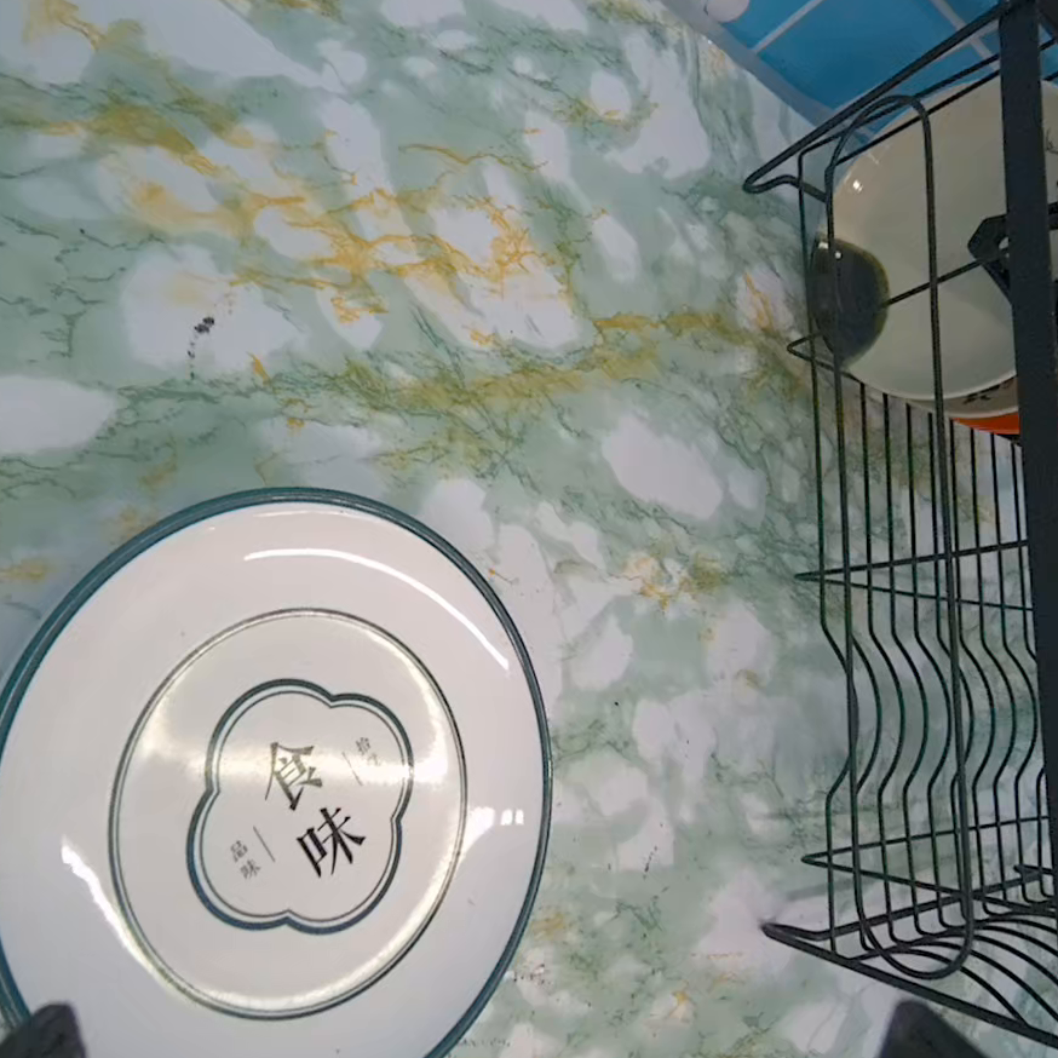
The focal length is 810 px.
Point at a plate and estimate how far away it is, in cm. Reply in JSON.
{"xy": [253, 829], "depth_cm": 24.9}
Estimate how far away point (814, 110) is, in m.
0.529
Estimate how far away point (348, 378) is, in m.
0.315
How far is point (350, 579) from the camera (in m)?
0.269
